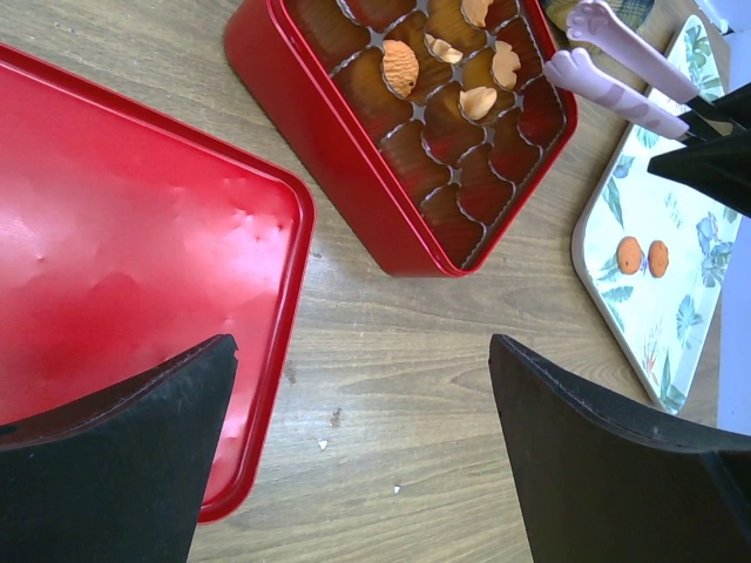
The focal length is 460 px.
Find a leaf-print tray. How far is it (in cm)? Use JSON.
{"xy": [658, 319], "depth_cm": 54.4}
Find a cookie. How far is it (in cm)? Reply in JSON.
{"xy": [658, 258], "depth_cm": 53.1}
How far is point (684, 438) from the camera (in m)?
0.066
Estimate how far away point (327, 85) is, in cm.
20.9
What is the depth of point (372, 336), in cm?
29.7
